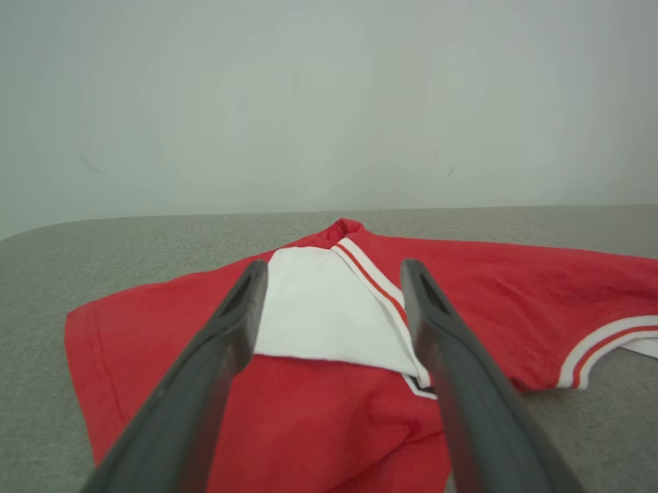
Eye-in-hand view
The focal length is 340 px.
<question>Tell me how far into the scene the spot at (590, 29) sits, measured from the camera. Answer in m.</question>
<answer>Approx. 0.49 m</answer>
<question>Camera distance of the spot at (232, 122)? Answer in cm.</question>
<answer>Approx. 49 cm</answer>
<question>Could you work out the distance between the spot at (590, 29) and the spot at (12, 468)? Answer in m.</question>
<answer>Approx. 0.78 m</answer>
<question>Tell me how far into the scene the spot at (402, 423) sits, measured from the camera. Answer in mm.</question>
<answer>Approx. 156 mm</answer>
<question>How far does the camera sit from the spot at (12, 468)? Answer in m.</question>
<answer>Approx. 0.15 m</answer>
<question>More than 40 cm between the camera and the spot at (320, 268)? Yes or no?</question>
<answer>No</answer>
